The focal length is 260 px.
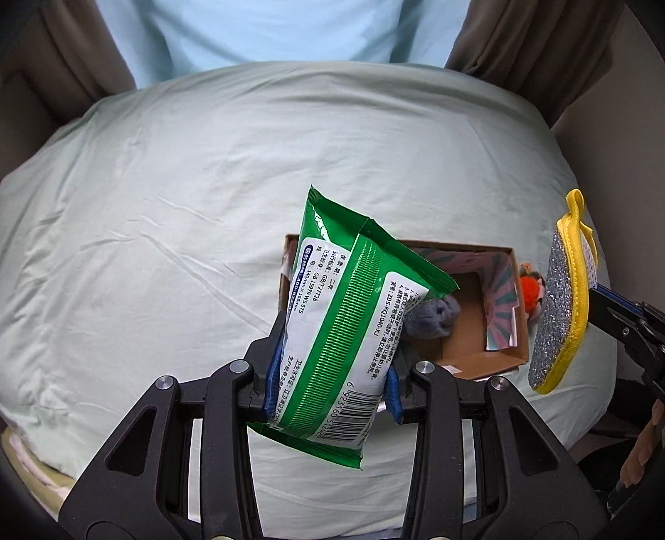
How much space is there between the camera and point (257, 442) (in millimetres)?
278

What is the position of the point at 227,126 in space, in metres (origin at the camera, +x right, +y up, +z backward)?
(-0.233, 0.294, -0.481)

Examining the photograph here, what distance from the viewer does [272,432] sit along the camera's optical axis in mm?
89

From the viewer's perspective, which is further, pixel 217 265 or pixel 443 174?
pixel 443 174

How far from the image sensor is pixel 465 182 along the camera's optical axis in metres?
0.466

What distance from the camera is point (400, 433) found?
29.3 centimetres

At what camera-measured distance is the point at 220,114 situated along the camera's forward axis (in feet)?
1.625

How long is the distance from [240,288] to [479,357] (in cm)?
37.5

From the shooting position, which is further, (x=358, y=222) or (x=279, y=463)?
(x=279, y=463)

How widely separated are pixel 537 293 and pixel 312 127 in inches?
21.31

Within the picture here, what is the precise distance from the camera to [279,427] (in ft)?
0.269

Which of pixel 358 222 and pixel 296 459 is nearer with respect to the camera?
pixel 358 222

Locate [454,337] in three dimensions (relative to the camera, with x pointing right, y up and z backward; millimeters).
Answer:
(190, -123, -349)

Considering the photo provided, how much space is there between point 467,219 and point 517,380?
317 millimetres

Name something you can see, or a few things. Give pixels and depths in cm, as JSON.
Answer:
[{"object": "pale green bed sheet", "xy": [166, 208], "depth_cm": 40.2}, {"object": "open cardboard box", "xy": [505, 353], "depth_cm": 29.4}]

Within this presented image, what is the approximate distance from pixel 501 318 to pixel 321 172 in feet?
1.283

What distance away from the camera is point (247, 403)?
0.069 m

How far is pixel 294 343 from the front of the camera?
0.285ft
